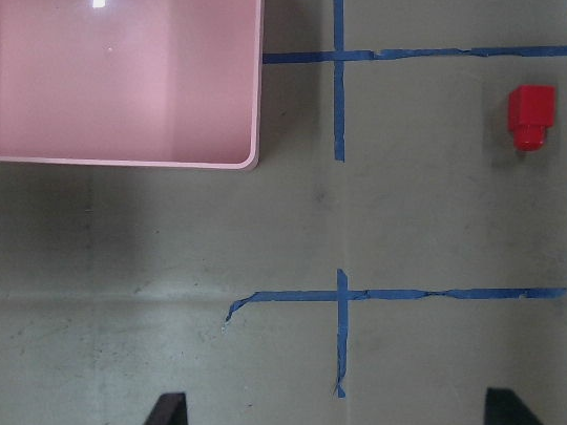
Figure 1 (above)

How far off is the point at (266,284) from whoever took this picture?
~490 mm

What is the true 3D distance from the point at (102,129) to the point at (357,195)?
~266 mm

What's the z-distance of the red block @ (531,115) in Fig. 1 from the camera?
~446 mm

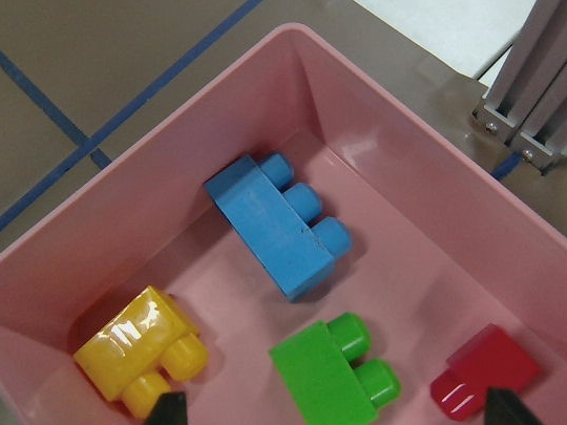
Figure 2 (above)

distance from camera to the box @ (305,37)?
~281 mm

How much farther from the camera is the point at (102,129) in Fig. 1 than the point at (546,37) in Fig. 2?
244 mm

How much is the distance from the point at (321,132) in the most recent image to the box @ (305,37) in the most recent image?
~87 mm

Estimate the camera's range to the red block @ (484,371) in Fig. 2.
~283 mm

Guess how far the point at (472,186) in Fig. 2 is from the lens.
~251 mm

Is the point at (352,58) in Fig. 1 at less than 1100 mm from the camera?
Yep

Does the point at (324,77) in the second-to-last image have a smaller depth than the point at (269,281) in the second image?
Nope

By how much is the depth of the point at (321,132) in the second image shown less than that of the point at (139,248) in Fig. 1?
142 mm

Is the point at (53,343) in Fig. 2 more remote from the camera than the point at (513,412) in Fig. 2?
Yep

